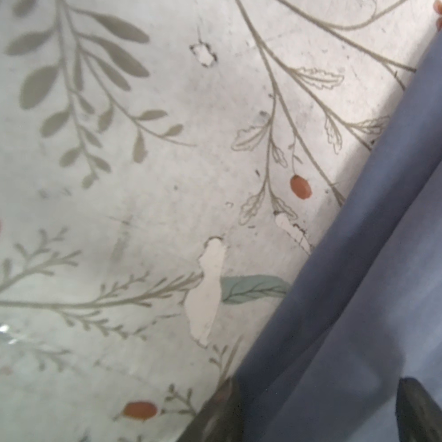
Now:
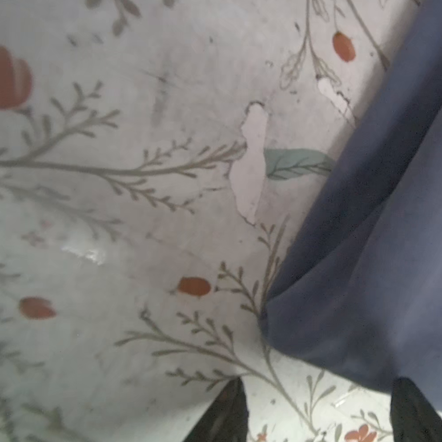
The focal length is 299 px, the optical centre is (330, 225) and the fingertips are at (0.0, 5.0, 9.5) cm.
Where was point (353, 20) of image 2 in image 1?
[310, 165]
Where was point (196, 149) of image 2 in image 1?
[153, 281]
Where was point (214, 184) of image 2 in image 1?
[168, 311]
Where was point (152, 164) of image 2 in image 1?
[108, 297]
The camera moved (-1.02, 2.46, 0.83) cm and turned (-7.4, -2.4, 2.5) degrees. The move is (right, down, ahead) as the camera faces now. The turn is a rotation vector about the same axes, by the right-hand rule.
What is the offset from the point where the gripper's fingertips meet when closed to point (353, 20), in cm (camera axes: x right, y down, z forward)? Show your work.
In image 1: (310, 165)
Lens distortion: small
With the camera's turn undone = (310, 165) rotated by (7.4, 2.4, -2.5) degrees = (319, 124)
Disparity in y = 124 − 20 = 104 px
Pixels from centre = 124 − 225 = -101 px
Depth = (focal length × move down − pixels from centre × move ahead) / disparity = (299 × 2.46 − (-101) × 0.83) / 104 = (735.54 − (-83.83)) / 104 = 819.37 / 104 = 7.9 cm
Right of the camera ≈ 0.6 cm
Down from the camera ≈ -5.1 cm
From the fingertips = (right, down, depth) − fingertips = (0.6, -5.1, 7.9) − (0.0, 5.0, 9.5) = (0.6, -10.1, -1.6) cm
If I closed now, would that point be between the fingertips? no
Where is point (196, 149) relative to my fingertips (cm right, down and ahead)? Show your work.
In image 1: (153, 281)
Lens distortion: small, but non-square pixels can throw off triangulation
Estimated depth ≈ 7.9 cm
Right of the camera = (x − centre x) × depth / focal length = (196 − 330) × 7.9 / 299 = -3.5 cm
Down from the camera = (y − centre y) × depth / focal length = (149 − 225) × 7.9 / 299 = -2.0 cm
From the fingertips = (right, down, depth) − fingertips = (-3.5, -2.0, 7.9) − (0.0, 5.0, 9.5) = (-3.5, -7.0, -1.6) cm
If I closed now, would that point be between the fingertips? no
